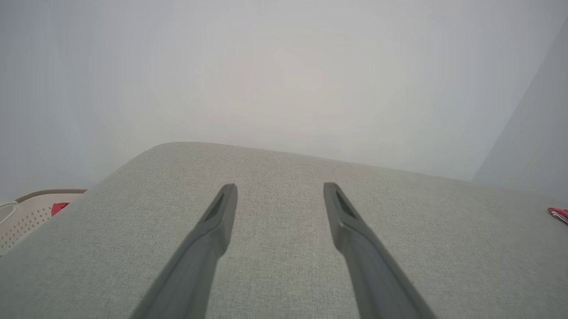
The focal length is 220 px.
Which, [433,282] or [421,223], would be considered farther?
[421,223]

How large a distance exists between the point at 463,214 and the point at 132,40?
0.875 m

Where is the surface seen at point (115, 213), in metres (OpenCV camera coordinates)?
(-0.228, 0.059, 0.286)

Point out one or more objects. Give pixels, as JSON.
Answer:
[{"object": "pale perforated basket", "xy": [22, 221]}, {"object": "red cloth", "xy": [59, 207]}]

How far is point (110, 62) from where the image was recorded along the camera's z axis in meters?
0.613

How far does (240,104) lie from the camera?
0.659 m

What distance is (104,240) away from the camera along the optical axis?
9.70 inches

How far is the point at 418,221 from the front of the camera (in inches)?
12.88

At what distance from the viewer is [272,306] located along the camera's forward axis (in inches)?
8.04

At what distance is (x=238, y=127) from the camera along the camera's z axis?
695mm

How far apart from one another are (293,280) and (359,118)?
56.1 centimetres

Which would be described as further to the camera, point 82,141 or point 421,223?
point 82,141

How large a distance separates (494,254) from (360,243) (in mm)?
355

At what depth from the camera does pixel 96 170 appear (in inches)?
31.45

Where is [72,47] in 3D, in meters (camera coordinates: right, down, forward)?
(-0.620, -0.359, 0.594)

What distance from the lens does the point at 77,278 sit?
205mm

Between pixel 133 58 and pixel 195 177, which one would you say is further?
pixel 133 58

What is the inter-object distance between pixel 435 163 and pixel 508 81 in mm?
301
